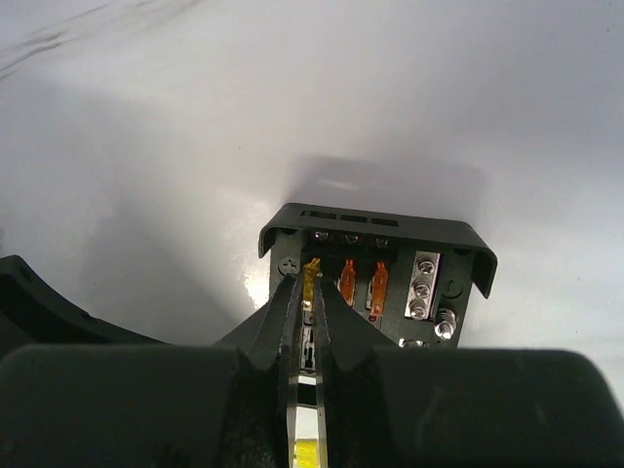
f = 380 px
The fuse box at pixel (430, 243) — how far ahead of the fingertips along the approach axis? Report lengths in cm.

1.0 cm

How far do I need to slide sideways to line up with the fuse box at pixel (430, 243)? Report lengths in cm.

right: 5.0 cm

